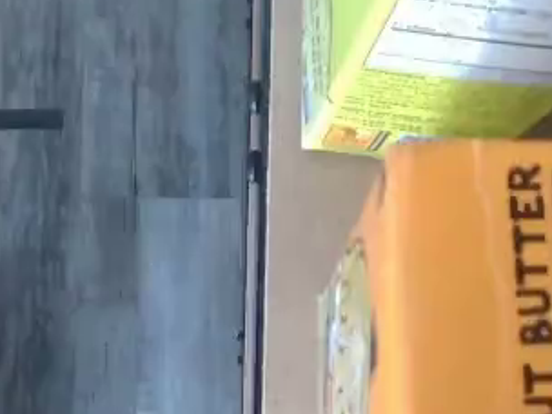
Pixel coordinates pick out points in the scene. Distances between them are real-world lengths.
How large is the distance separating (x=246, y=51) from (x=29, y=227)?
0.258 m

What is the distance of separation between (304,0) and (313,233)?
0.061 m

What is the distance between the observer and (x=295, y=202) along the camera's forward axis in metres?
0.283

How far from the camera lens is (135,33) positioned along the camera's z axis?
1.048 m

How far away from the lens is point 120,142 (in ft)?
3.361

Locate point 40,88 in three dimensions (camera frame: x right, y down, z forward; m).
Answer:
(-0.215, -0.108, 1.034)

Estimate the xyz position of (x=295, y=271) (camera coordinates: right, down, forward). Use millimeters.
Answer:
(5, 16, 278)

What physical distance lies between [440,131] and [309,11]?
0.141ft

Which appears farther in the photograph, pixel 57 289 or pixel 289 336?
pixel 57 289

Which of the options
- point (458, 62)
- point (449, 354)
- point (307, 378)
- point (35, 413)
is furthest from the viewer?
point (35, 413)

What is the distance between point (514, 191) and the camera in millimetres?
133

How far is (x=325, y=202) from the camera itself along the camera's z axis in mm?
283

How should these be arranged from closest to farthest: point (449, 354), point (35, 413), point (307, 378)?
point (449, 354) → point (307, 378) → point (35, 413)

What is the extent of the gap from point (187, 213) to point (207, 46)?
0.161 meters

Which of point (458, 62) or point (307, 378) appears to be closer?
point (458, 62)

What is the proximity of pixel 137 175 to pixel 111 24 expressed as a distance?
0.146 m

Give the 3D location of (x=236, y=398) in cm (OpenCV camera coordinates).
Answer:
(-3.5, 17.1, 97.4)

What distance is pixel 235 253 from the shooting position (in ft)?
3.295

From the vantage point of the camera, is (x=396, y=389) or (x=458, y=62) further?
(x=458, y=62)

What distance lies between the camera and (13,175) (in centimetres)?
101.5

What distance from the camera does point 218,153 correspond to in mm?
1025

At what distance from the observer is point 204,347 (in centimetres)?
98.4

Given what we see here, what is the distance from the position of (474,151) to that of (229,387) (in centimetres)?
86.2
